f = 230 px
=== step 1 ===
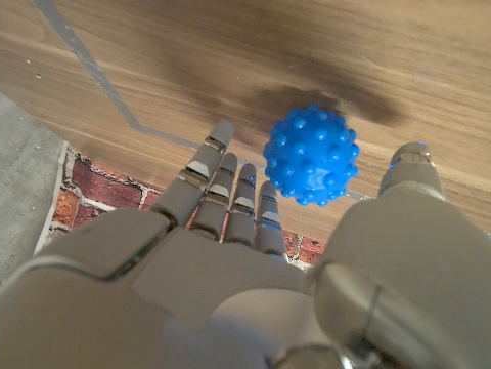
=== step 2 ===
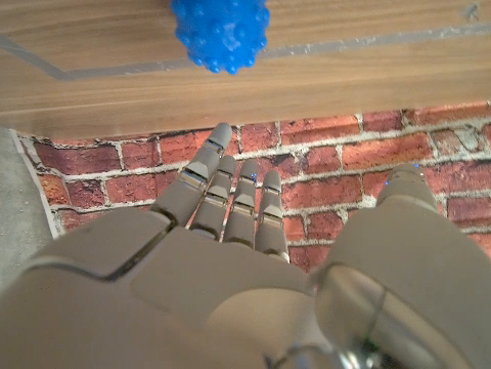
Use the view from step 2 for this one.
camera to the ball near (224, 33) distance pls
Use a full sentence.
The distance from the camera to the ball near (224, 33) is 13 cm.

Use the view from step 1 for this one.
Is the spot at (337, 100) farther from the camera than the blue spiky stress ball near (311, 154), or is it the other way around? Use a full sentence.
In terms of distance to the camera, between the spot at (337, 100) and the blue spiky stress ball near (311, 154) the larger belongs to the spot at (337, 100).

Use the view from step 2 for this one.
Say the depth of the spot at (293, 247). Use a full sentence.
The distance between the lens and the spot at (293, 247) is 53 cm.

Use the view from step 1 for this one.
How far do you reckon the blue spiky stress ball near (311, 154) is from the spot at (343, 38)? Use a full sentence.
The segment joining the blue spiky stress ball near (311, 154) and the spot at (343, 38) has a length of 5 cm.

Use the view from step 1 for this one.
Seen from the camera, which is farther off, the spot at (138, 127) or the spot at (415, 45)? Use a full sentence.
Of the spot at (138, 127) and the spot at (415, 45), the one with the larger depth is the spot at (138, 127).

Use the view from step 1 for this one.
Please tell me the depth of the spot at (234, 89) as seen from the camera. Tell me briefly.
The spot at (234, 89) is at a depth of 17 cm.

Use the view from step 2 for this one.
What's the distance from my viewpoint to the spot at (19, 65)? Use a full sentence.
The spot at (19, 65) has a depth from the camera of 25 cm.

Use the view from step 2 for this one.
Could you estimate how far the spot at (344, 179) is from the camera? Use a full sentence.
Measured from the camera, the spot at (344, 179) is 50 cm away.

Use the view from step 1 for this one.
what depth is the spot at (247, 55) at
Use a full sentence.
The spot at (247, 55) has a depth from the camera of 14 cm.

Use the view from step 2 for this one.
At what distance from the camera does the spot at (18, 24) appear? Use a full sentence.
The range from the camera to the spot at (18, 24) is 19 cm.

